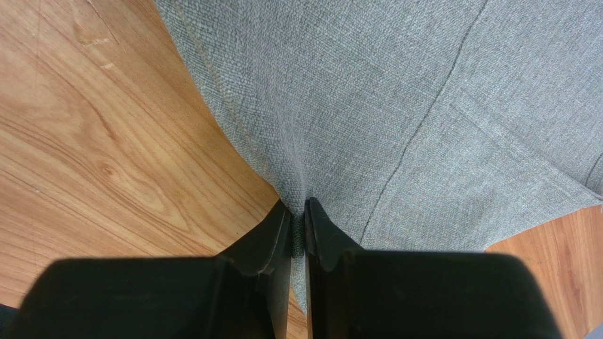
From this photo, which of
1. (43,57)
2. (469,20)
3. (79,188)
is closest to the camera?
(43,57)

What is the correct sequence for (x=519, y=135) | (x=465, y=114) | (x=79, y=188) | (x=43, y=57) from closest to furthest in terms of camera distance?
(x=43, y=57) < (x=79, y=188) < (x=465, y=114) < (x=519, y=135)

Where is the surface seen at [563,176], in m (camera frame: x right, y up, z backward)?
(0.179, -0.005, -0.203)

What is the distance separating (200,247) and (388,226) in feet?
0.33

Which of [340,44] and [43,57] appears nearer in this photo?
[43,57]

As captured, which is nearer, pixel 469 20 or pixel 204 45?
pixel 204 45

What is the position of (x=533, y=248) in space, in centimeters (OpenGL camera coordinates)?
(20.3, -6.9, -25.8)

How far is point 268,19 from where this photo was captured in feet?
0.36

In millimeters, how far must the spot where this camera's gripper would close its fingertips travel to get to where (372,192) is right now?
42

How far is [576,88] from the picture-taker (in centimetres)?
18.4

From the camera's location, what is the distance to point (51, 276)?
0.109ft

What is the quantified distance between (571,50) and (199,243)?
0.23 m

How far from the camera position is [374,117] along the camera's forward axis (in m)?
0.14

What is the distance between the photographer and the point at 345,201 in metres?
0.15

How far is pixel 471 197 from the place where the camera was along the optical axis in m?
0.19

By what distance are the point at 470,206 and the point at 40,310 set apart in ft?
0.68

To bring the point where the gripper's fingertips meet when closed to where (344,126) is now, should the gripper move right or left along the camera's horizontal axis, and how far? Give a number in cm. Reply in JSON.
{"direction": "right", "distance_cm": 2.2}

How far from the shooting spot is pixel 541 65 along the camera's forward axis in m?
0.17

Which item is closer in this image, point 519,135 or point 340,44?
point 340,44

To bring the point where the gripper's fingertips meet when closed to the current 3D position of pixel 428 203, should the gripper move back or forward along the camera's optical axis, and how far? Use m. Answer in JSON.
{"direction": "forward", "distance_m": 0.027}

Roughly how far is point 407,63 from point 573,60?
11.6cm

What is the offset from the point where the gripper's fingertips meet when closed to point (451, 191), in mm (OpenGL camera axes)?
(92, 3, -30)

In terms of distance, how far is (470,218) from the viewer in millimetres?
190

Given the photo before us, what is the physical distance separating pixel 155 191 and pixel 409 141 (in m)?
0.12

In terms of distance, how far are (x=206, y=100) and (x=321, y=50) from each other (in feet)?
0.16

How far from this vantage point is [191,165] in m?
0.13

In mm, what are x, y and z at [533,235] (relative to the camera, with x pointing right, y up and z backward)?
(197, -55, -250)
